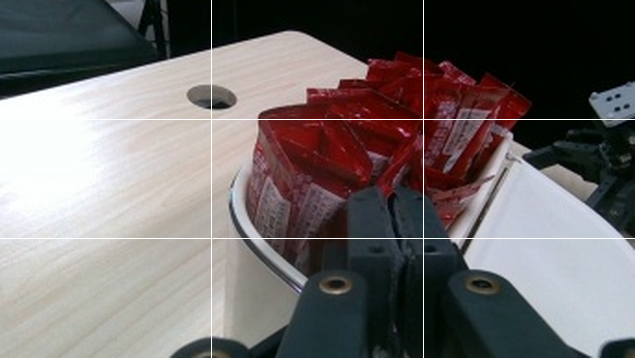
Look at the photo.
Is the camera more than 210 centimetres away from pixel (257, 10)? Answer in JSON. {"answer": false}
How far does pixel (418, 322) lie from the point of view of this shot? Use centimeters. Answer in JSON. {"answer_cm": 7.9}
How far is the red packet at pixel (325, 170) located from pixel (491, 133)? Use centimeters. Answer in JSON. {"answer_cm": 11.9}
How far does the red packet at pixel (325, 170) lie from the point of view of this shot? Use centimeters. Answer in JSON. {"answer_cm": 12.4}
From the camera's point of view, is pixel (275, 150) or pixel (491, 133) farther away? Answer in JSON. {"answer": "pixel (491, 133)"}
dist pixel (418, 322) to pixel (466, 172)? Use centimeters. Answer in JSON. {"answer_cm": 13.4}
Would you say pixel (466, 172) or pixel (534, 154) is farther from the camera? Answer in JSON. {"answer": "pixel (534, 154)"}
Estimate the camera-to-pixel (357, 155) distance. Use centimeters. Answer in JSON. {"answer_cm": 13.1}
